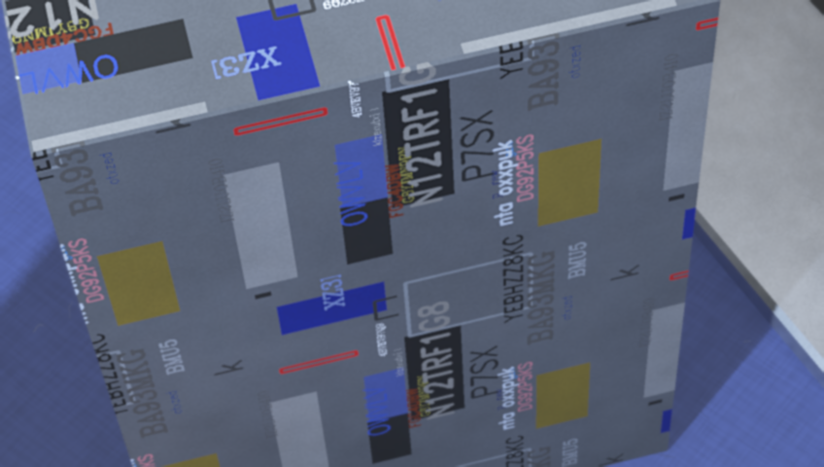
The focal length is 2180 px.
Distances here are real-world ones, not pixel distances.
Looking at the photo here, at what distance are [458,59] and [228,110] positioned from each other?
0.171ft

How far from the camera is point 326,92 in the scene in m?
0.48

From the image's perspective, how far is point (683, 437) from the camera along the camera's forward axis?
0.68m

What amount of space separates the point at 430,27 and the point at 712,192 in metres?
0.24

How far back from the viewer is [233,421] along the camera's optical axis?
590 millimetres

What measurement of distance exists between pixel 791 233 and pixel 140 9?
28.0 centimetres

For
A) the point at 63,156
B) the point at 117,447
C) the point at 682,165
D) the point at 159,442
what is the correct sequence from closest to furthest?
the point at 63,156 → the point at 682,165 → the point at 159,442 → the point at 117,447

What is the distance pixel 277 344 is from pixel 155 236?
0.07 metres

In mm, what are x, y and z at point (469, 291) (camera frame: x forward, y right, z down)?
(565, 15, 15)

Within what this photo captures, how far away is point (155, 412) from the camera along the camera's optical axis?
0.58 meters

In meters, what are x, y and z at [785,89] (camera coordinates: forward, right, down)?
(0.731, 0.126, -0.049)

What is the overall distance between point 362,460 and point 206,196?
0.15m

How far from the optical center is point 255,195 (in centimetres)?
50.6

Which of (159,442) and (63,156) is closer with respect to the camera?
(63,156)

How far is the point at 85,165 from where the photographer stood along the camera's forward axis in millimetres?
481

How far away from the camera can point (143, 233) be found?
1.665ft

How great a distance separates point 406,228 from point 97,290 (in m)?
0.08

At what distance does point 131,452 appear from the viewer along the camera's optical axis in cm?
59.0

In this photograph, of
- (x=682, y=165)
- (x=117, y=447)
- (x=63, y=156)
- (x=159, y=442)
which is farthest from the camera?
(x=117, y=447)

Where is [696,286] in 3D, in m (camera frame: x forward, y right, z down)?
(0.704, 0.092, 0.017)

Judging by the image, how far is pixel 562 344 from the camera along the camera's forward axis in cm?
60.0

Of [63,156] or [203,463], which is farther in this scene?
[203,463]

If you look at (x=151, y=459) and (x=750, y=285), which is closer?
(x=151, y=459)
